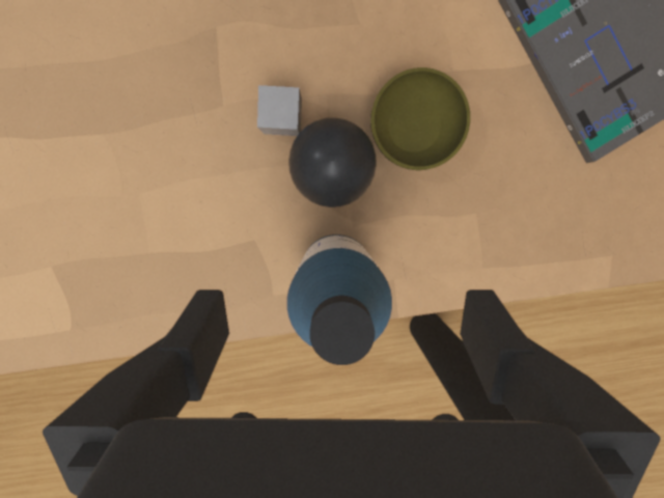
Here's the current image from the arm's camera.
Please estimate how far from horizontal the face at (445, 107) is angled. 39 deg
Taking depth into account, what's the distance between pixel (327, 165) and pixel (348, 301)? 12.7 cm
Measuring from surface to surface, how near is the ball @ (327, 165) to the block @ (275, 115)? 0.4 cm
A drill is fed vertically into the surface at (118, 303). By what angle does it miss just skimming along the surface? 90 deg
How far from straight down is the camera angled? 7 deg
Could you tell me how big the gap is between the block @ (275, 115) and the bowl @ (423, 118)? 5.8 cm
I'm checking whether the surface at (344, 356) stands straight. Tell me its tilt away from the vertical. 90 deg
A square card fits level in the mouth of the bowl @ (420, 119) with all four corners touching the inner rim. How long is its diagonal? 7.4 cm
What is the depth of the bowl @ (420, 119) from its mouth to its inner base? 2.3 cm
